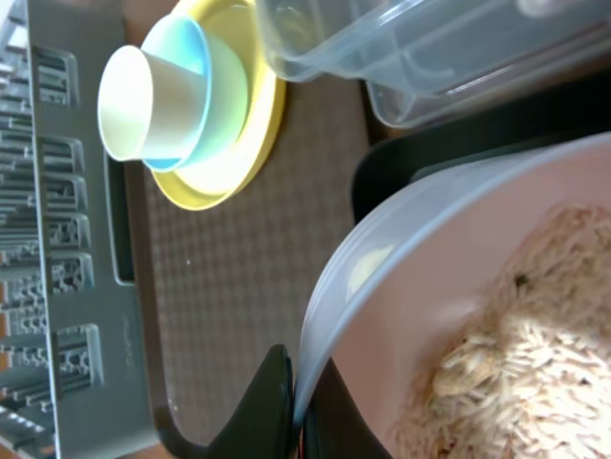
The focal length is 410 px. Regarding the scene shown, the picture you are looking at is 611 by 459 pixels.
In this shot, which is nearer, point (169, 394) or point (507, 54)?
point (507, 54)

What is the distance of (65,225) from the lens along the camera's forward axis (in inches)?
15.51

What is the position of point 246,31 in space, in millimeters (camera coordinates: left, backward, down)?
(45, -311, -151)

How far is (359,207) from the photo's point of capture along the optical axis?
0.746ft

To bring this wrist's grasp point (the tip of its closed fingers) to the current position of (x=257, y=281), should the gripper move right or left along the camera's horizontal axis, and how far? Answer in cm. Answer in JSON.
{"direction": "left", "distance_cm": 3.4}

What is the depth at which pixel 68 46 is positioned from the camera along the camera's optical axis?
421 mm

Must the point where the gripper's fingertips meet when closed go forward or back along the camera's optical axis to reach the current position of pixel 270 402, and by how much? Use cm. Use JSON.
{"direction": "back", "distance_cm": 2.9}

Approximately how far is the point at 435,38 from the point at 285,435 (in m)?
0.165

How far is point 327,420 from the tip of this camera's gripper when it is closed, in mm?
35

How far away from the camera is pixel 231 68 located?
0.292 metres

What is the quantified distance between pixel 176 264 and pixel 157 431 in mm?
170

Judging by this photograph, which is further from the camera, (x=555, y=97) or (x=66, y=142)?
(x=66, y=142)

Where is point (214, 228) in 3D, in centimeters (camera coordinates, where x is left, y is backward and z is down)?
(7.8, -35.2, -0.1)

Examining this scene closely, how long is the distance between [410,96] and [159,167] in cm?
19.3

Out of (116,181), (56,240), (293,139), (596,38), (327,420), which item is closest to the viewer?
(327,420)

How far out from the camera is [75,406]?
37.1 cm

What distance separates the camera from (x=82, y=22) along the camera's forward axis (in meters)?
0.435

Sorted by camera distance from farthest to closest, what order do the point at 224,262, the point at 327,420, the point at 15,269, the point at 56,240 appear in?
1. the point at 15,269
2. the point at 56,240
3. the point at 224,262
4. the point at 327,420

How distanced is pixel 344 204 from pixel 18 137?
1.863 feet

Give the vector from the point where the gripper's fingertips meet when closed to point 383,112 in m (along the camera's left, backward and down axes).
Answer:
(-0.047, -0.138, -0.100)

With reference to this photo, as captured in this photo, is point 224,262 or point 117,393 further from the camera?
point 117,393

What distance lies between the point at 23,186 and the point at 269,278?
513 millimetres

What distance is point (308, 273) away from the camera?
0.926 feet

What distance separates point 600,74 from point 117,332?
1.383ft

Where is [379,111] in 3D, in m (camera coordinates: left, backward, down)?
(-0.042, -0.234, -0.066)

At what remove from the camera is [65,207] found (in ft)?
1.301

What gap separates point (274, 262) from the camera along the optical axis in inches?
11.98
